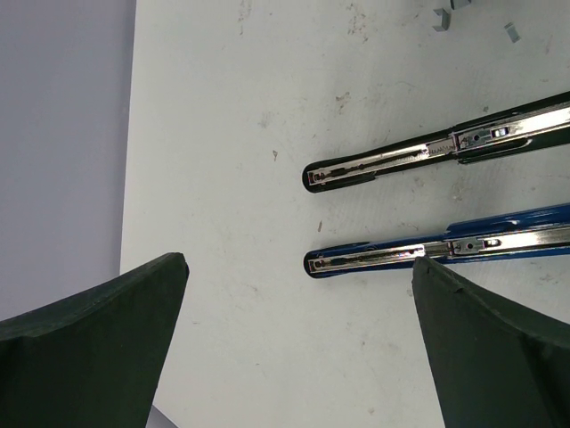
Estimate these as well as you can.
Question: Which one is more distant from the lens: the spot at pixel (221, 273) or the spot at pixel (305, 168)?
Answer: spot at pixel (221, 273)

Question: Depth check: is the spot at pixel (40, 141) in front of the spot at pixel (77, 322) from the camera's point of view?
Answer: No.

Question: How far from the camera would you say the spot at pixel (189, 218) is (mm)? Just the number.
Answer: 525

Question: distance from camera to the spot at pixel (75, 79) (mm)? Just the number.
Answer: 519

Question: How far is the spot at pixel (75, 79) from the spot at pixel (221, 273) (mm)? Just the number.
Answer: 315

